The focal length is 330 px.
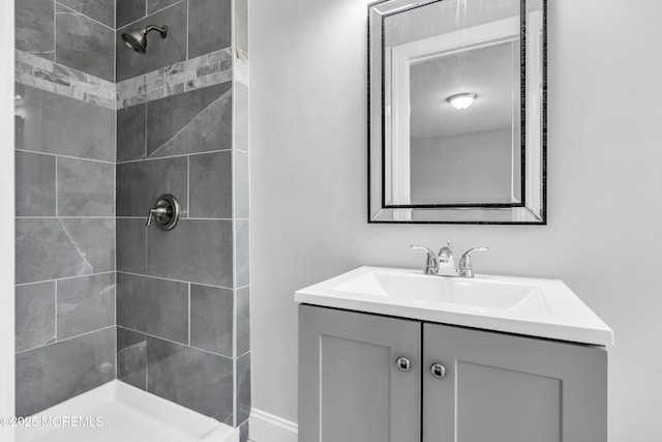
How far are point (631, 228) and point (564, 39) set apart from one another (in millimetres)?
611

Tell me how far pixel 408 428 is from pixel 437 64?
1.15 meters

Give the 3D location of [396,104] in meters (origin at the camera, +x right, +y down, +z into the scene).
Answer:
(0.25, -0.45, 1.27)

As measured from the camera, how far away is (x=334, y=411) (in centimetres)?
87

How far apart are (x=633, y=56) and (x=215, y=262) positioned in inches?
65.3

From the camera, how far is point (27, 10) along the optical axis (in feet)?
4.97

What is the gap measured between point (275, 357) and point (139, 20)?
1.89 metres

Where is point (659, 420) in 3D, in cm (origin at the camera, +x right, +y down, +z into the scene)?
(95, 58, 95)

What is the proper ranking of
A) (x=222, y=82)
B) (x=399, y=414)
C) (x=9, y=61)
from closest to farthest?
(x=399, y=414) → (x=9, y=61) → (x=222, y=82)

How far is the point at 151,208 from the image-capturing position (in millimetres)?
1710

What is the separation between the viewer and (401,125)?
49.8 inches

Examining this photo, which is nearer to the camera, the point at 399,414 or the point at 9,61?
the point at 399,414

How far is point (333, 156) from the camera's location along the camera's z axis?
4.57 ft

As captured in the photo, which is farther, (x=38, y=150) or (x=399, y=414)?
(x=38, y=150)

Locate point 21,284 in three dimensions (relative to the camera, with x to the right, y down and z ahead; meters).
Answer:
(-1.40, 0.29, 1.50)

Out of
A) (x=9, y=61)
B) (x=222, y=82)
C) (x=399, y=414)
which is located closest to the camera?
(x=399, y=414)

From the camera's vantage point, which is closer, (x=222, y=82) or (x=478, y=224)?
(x=478, y=224)

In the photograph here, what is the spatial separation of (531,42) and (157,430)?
2225 mm

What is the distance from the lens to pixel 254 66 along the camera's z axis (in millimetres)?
1569

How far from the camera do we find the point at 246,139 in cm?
156

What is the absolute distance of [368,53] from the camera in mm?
1306

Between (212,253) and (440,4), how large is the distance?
1365 millimetres

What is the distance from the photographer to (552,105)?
105cm
